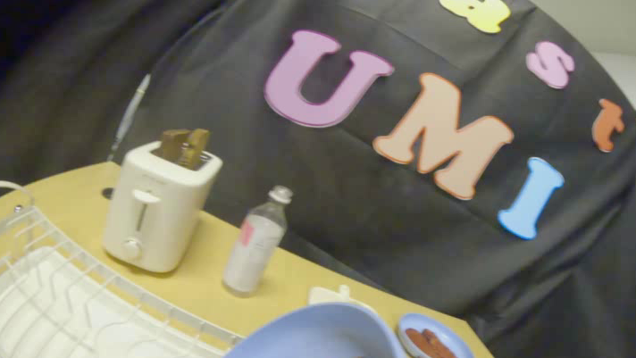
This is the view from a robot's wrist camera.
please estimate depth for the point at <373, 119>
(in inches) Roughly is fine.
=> roughly 33 inches
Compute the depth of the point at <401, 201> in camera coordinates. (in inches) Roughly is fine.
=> roughly 33 inches
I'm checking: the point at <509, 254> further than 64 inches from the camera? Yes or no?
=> no
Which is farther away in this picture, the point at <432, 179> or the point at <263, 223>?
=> the point at <432, 179>
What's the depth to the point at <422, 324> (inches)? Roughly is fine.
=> roughly 22 inches
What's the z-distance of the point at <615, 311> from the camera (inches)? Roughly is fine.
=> roughly 20 inches
